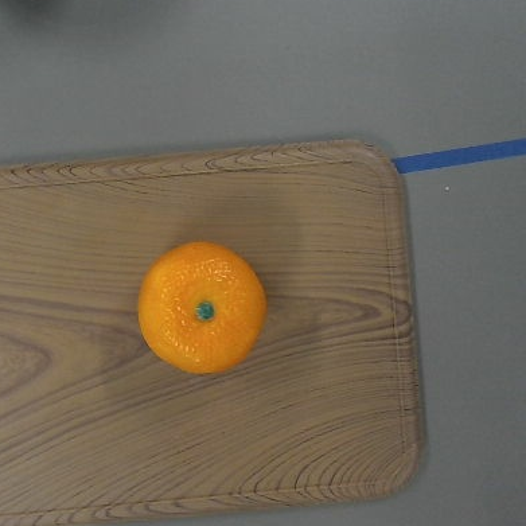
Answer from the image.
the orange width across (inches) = 2.6
